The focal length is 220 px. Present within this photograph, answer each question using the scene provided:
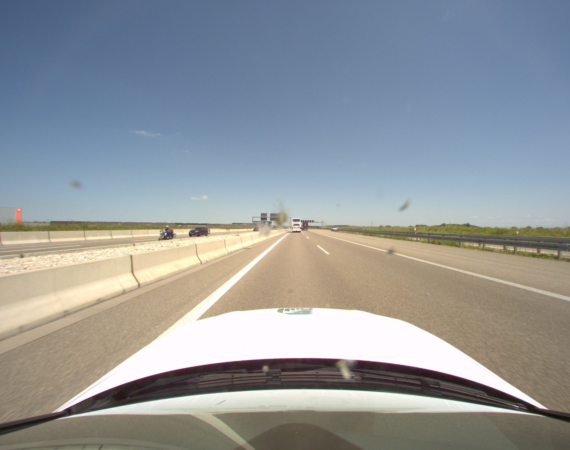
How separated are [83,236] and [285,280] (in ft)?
100

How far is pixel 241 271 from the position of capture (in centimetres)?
763

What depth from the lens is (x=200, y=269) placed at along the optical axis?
26.4 ft

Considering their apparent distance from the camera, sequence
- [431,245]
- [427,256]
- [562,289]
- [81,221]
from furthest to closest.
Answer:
[81,221] > [431,245] > [427,256] > [562,289]

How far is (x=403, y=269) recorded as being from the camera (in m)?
7.41

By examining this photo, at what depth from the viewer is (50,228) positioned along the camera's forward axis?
25998mm

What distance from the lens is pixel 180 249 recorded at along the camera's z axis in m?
8.11

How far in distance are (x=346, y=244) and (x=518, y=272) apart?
11629 mm

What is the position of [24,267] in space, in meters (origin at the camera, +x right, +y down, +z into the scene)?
(-5.05, 0.81, 4.43)

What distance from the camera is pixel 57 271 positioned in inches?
161

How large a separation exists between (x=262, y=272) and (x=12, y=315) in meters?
5.19

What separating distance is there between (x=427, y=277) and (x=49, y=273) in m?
8.50

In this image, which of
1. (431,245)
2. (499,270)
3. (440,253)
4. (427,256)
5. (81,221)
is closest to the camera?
(499,270)

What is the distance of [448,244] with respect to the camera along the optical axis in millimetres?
16336

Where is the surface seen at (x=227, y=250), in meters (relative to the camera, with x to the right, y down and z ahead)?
(-3.29, 1.46, 12.79)

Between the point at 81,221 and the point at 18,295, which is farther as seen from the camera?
the point at 81,221

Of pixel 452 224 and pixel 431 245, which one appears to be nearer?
pixel 431 245

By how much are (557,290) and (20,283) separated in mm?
10379

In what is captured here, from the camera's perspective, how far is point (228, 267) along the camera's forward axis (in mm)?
8429

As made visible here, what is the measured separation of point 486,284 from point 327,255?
21.9 ft

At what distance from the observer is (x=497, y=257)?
385 inches

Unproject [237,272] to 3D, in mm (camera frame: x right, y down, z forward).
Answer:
(-1602, 1586, 7557)

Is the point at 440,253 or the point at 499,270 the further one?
the point at 440,253
